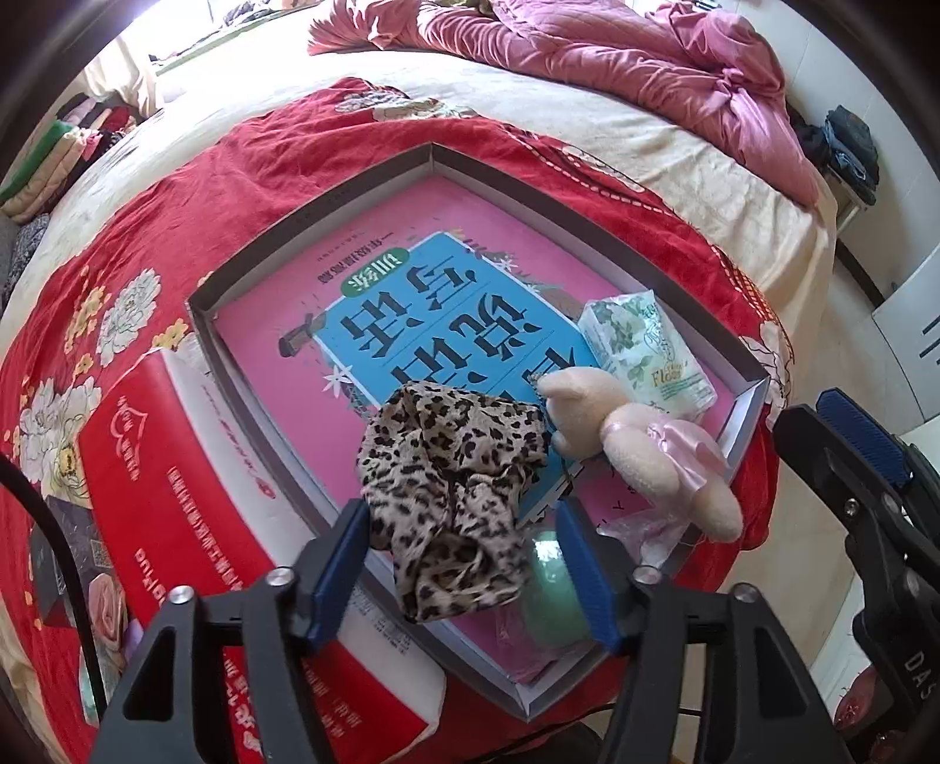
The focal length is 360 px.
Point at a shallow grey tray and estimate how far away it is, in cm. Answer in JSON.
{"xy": [318, 227], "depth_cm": 22.2}
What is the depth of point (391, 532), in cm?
11.3
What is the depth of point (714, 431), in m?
0.178
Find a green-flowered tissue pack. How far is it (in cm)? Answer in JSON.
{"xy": [647, 347], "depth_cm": 16.7}
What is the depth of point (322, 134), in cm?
27.2
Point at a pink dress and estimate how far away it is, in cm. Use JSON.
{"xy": [690, 452], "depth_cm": 11.1}
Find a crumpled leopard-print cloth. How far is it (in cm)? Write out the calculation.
Location: (453, 476)
Endpoints: (360, 493), (515, 517)
Size in pixels = sqrt((515 - 360)^2 + (517 - 493)^2) = 157 px
Physical size: about 5.6 cm
Distance from the camera = focal length * physical size / size in pixels = 360 * 5.6 / 157 = 12.8 cm
